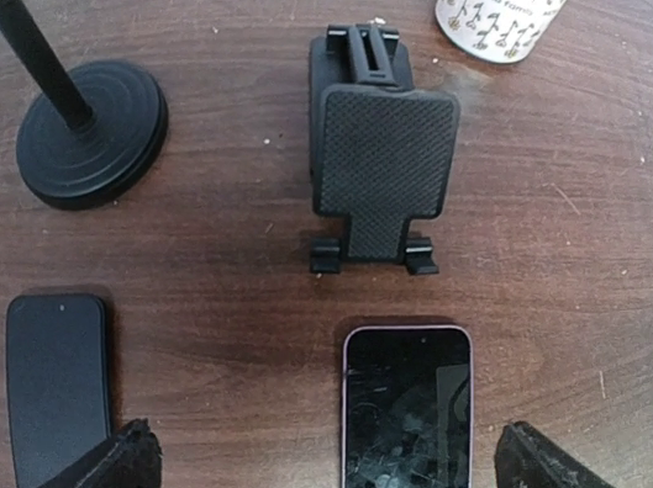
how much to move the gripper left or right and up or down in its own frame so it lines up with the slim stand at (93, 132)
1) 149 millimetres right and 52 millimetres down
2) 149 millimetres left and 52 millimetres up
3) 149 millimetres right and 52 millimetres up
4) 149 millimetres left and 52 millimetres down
2
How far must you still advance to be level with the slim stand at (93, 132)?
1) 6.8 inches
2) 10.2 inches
1
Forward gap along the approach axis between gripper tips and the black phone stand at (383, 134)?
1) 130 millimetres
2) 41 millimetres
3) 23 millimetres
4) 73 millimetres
1
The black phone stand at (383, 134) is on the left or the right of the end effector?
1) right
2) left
1
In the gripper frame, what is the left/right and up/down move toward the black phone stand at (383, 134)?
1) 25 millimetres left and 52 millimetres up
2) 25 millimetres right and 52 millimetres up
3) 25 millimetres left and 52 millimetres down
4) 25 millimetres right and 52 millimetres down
2
